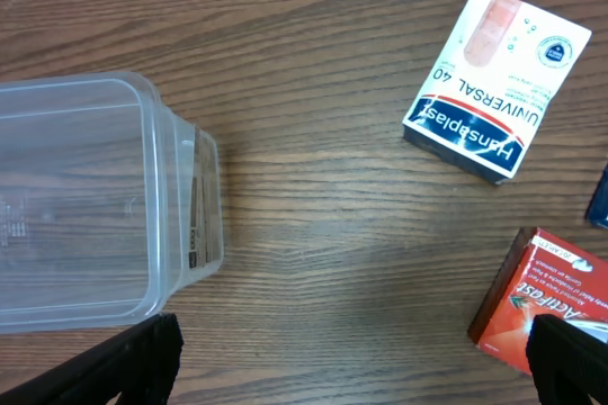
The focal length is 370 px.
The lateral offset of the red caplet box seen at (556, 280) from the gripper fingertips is 0.130 m to the right.
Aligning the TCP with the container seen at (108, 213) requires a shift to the left.
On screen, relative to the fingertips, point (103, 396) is lower.
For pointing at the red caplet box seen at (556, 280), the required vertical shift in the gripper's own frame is down.
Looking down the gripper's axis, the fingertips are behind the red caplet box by 0.116 m.
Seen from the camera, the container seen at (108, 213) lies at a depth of 0.294 m.
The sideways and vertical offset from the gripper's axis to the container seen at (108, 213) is 0.196 m to the left and 0.060 m down.
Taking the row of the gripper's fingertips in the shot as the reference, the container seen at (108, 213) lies above it.
